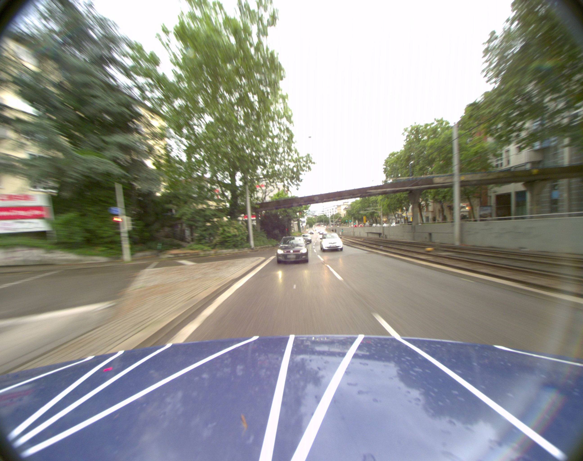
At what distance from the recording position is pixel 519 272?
7.76m

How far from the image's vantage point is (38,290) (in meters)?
6.96

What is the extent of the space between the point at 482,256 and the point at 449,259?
2554 millimetres

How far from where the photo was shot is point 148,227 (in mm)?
18326

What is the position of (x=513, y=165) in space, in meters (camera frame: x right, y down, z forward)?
(31.66, -9.68, 29.30)

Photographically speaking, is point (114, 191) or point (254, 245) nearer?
point (114, 191)

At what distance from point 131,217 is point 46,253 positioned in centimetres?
510

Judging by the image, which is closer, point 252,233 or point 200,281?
point 200,281

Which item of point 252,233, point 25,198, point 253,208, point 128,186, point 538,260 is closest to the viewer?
point 538,260

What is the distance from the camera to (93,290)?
665cm

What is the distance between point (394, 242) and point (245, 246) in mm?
18372

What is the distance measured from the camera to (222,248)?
18.3 metres

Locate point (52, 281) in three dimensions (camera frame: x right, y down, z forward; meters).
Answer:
(-9.78, 1.99, 8.32)

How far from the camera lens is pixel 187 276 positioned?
7.87 metres

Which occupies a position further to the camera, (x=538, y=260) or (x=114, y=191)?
(x=114, y=191)

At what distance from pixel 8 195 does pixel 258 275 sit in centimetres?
2961

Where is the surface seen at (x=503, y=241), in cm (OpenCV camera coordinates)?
(1336, 58, 1294)

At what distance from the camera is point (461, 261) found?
10.7m

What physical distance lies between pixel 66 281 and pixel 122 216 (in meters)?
8.14

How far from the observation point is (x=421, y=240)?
2310 centimetres

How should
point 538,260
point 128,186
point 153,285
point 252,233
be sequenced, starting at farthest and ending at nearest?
point 252,233, point 128,186, point 538,260, point 153,285

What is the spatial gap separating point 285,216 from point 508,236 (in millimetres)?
27327

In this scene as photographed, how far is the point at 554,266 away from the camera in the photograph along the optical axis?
335 inches
